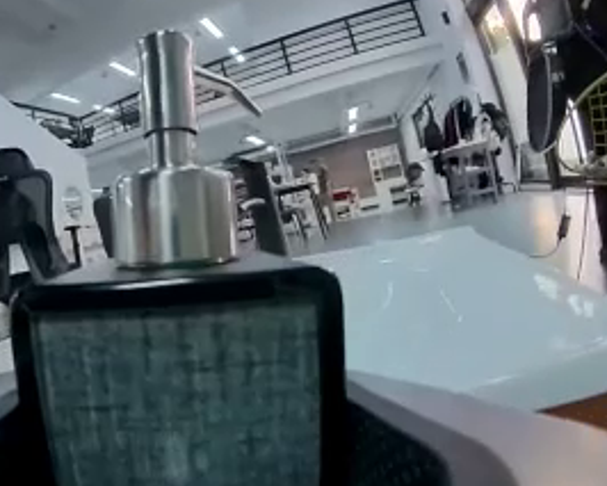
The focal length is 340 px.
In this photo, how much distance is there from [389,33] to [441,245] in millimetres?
6370

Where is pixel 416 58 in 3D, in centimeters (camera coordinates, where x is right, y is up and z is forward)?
(200.4, 295.5, 535.2)

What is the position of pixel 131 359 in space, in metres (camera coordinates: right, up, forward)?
(-0.035, -0.026, 0.066)

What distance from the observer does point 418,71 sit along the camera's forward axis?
5.775m

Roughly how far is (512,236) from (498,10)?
3126 millimetres

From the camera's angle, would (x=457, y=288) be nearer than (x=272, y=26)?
Yes

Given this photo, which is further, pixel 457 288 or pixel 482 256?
pixel 482 256

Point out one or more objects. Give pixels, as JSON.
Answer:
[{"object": "steel pump", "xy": [163, 172]}, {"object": "soap bottle", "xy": [179, 400]}]

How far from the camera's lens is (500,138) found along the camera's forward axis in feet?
13.874

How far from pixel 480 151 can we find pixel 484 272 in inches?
173.77

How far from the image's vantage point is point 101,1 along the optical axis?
5066 mm

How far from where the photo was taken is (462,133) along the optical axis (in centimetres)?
457.2

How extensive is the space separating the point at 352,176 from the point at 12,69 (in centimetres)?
843.7

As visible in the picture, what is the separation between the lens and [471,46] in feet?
14.372

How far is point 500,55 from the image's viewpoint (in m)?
4.075

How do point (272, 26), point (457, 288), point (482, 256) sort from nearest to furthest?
point (457, 288), point (482, 256), point (272, 26)

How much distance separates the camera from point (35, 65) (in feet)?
18.514

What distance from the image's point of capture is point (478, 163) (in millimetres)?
4229
